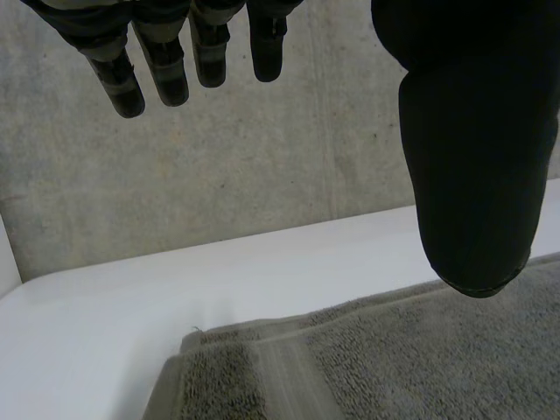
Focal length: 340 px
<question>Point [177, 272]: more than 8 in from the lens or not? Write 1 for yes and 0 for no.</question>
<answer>1</answer>
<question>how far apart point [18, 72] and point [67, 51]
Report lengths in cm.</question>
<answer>Straight line: 8.0 cm.</answer>
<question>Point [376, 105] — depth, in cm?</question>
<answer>The camera is 66.5 cm from point [376, 105].</answer>
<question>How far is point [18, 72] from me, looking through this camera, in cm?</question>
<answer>About 53.1 cm from the camera.</answer>
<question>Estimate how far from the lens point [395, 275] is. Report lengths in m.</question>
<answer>I'd estimate 0.390 m.</answer>
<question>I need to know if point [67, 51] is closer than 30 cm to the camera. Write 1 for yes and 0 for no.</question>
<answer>0</answer>
